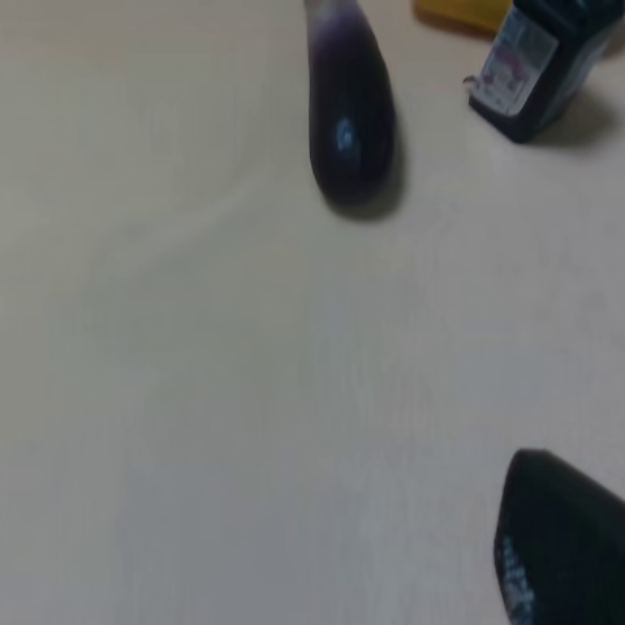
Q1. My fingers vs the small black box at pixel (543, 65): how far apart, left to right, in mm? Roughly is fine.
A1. 140 right

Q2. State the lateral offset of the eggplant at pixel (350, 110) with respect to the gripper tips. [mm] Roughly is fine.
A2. 57 right

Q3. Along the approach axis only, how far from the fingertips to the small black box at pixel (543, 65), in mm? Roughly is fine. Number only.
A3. 259

